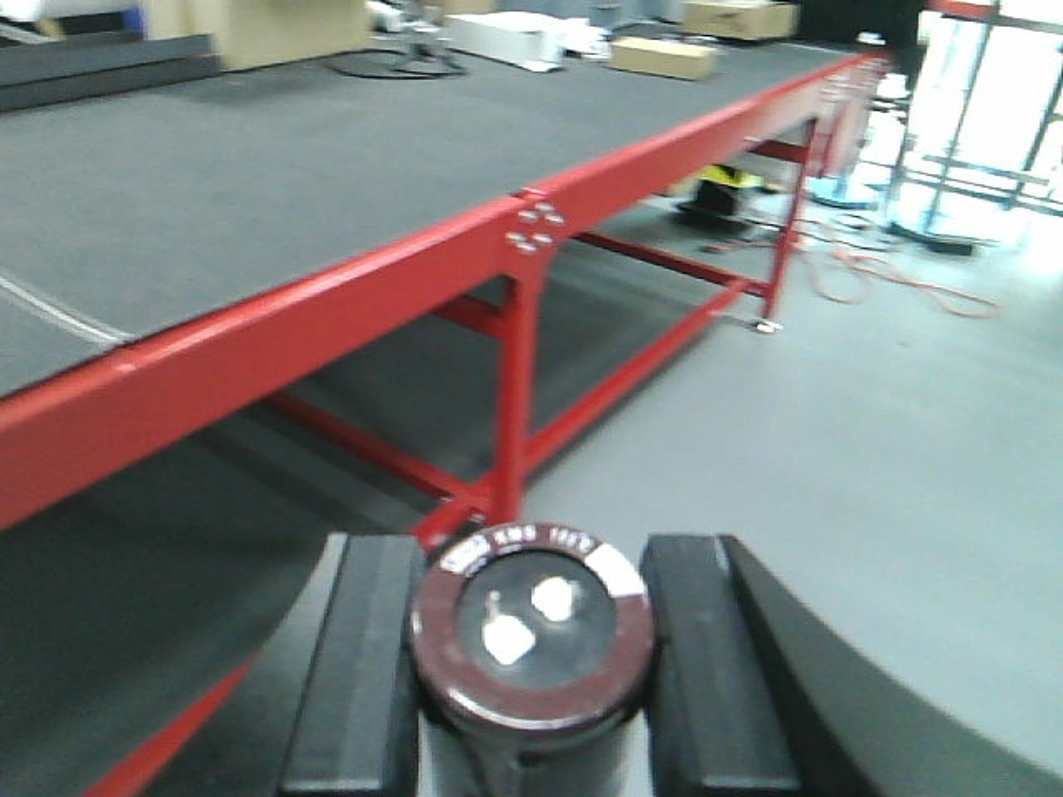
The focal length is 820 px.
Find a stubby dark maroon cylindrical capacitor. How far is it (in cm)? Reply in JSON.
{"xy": [529, 618], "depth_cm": 10.0}
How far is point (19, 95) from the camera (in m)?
1.360
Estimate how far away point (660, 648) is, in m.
0.097
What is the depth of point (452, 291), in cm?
106.6
